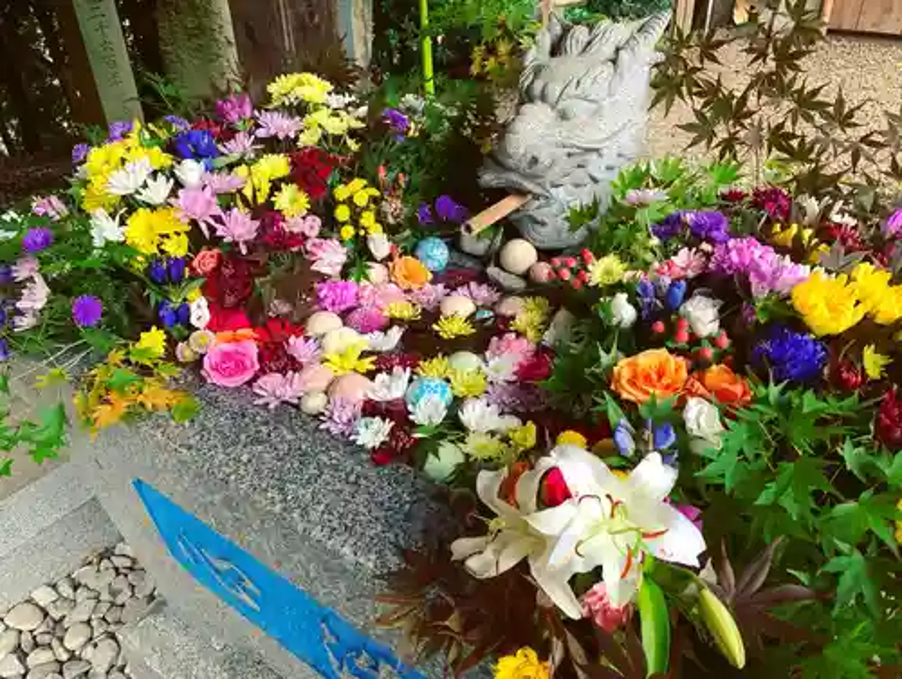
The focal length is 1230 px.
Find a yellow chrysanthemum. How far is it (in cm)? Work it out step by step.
Location: (827, 304)
Endpoints: (794, 288), (861, 318)
Size in pixels = sqrt((861 - 794)^2 + (318 - 288)^2) = 73 px
Physical size: about 9.8 cm
Depth = focal length * physical size / size in pixels = 1230 * 9.8 / 73 = 165.1 cm
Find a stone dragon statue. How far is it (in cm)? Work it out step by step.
Location: (574, 121)
Endpoints: (524, 237), (619, 24)
Size in pixels = sqrt((619 - 524)^2 + (237 - 24)^2) = 233 px
Physical size: about 39.7 cm
Depth = focal length * physical size / size in pixels = 1230 * 39.7 / 233 = 209.6 cm
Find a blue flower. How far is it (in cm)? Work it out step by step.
Location: (792, 356)
Endpoints: (758, 345), (823, 365)
Size in pixels = sqrt((823 - 758)^2 + (365 - 345)^2) = 68 px
Physical size: about 9.1 cm
Depth = focal length * physical size / size in pixels = 1230 * 9.1 / 68 = 164.6 cm
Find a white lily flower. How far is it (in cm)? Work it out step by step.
Location: (612, 526)
Endpoints: (543, 555), (679, 511)
Size in pixels = sqrt((679 - 543)^2 + (555 - 511)^2) = 143 px
Physical size: about 16.0 cm
Depth = focal length * physical size / size in pixels = 1230 * 16.0 / 143 = 137.6 cm
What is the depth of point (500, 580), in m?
1.502
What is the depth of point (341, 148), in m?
2.230
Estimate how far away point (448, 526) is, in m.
1.674
